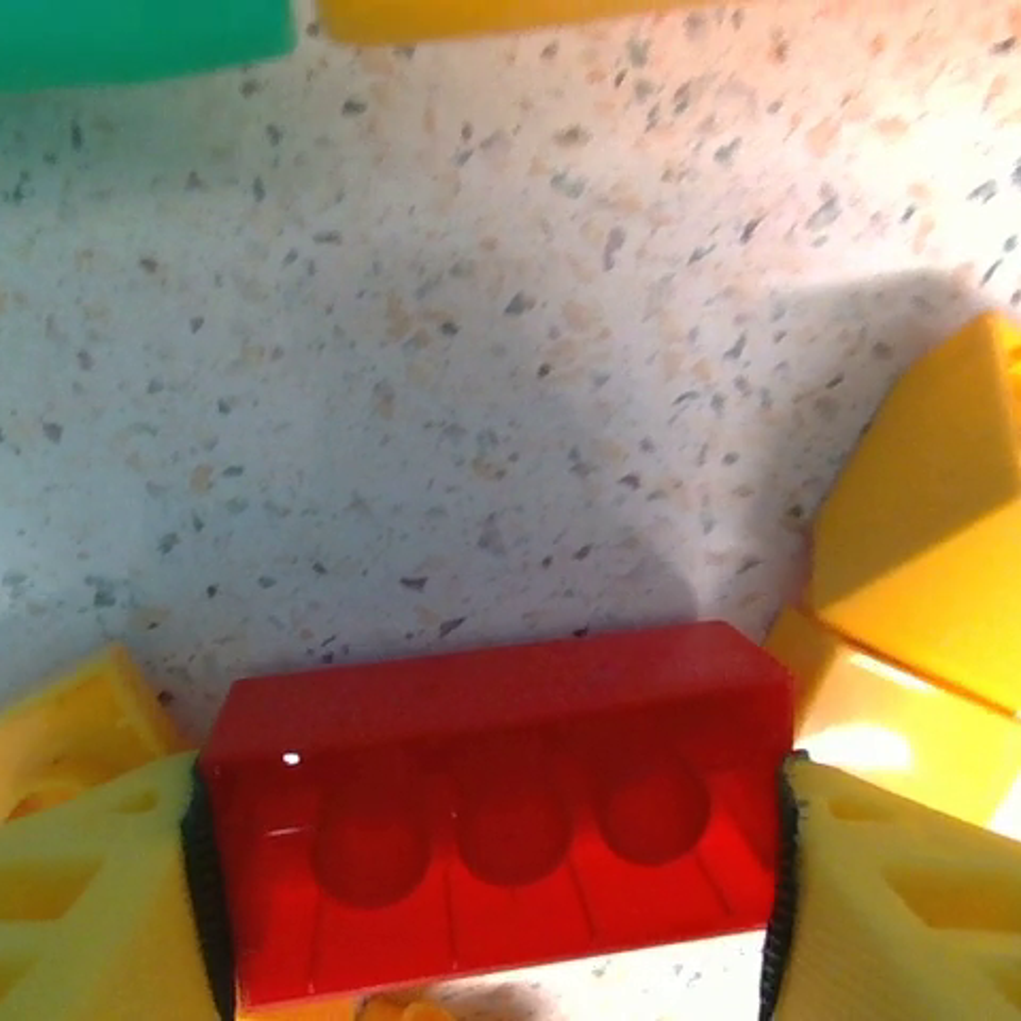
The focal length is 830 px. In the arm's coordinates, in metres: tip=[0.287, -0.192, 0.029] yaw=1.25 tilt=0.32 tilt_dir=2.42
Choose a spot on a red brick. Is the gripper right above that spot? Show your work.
Red brick: pixel (496, 809)
Spot straight below the gripper: (496, 813)
Gap right in the image ≈ -0.002 m
Gap up in the image ≈ 0.005 m
Image right, in the arm's axes = (cos(yaw), sin(yaw)) = (cos(1.25), sin(1.25)) = (0.315, 0.949)
Image up, in the arm's axes = (-sin(yaw), cos(yaw)) = (-0.949, 0.315)
Move = gap right × image right + gap up × image up = -0.002 × (0.315, 0.949) + 0.005 × (-0.949, 0.315) = (-0.005, 0.000) m
Goal = tip + move = (0.287, -0.192) + (-0.005, 0.000) = (0.282, -0.192) m
Distance to move = √((-0.005)² + 0.000²) = 0.005 m
Lined up (within 0.02 m)? 0.005 < 0.02, so yes
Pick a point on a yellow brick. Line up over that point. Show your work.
Yellow brick: pixel (985, 534)
Spot straight below the gripper: (496, 813)
Gap right in the image ≈ 0.049 m
Gap up in the image ≈ 0.032 m
Image right, in the arm's axes = (cos(yaw), sin(yaw)) = (cos(1.25), sin(1.25)) = (0.315, 0.949)
Image up, in the arm's axes = (-sin(yaw), cos(yaw)) = (-0.949, 0.315)
Move = gap right × image right + gap up × image up = 0.049 × (0.315, 0.949) + 0.032 × (-0.949, 0.315) = (-0.015, 0.057) m
Goal = tip + move = (0.287, -0.192) + (-0.015, 0.057) = (0.272, -0.135) m
Distance to move = √((-0.015)² + 0.057²) = 0.059 m
Lined up to begin with (within 0.02 m)? 0.059 ≥ 0.02, so no
